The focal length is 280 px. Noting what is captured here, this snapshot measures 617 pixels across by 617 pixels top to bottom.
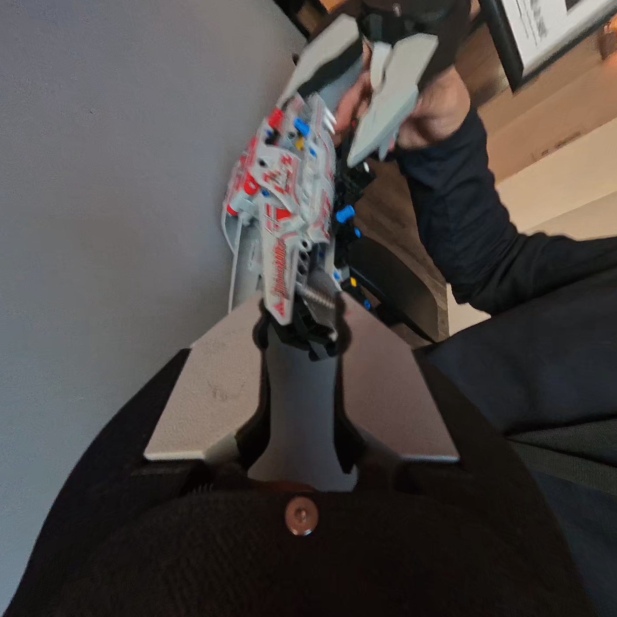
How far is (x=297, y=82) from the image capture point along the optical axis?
0.689 feet

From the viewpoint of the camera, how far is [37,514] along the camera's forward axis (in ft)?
0.30

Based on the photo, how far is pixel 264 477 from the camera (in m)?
0.15

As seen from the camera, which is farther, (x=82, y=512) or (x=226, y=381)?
(x=226, y=381)

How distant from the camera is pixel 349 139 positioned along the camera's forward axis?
0.20m

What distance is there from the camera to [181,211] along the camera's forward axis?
0.564ft

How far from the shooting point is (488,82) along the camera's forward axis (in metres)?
4.74

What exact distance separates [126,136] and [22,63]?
4.7 cm

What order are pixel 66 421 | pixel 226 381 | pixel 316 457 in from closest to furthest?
1. pixel 226 381
2. pixel 66 421
3. pixel 316 457

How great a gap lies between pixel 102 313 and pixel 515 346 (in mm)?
339

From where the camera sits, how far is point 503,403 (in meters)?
0.26

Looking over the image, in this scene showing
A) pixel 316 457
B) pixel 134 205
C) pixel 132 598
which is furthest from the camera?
pixel 316 457

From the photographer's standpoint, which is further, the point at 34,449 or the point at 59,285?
the point at 59,285

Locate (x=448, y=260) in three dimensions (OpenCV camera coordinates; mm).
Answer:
(191, -65, 391)

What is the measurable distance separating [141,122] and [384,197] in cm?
233.8

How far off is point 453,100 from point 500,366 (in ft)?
0.80

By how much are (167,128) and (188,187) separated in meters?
0.04

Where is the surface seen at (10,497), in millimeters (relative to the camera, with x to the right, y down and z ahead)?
(-99, 63, 90)

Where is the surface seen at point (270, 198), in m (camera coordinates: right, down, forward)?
(-0.019, -0.054, 0.142)

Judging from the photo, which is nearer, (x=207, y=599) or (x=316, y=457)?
(x=207, y=599)

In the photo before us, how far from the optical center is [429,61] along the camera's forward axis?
0.637 feet

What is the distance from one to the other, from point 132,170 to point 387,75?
0.17m

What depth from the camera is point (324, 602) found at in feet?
0.13
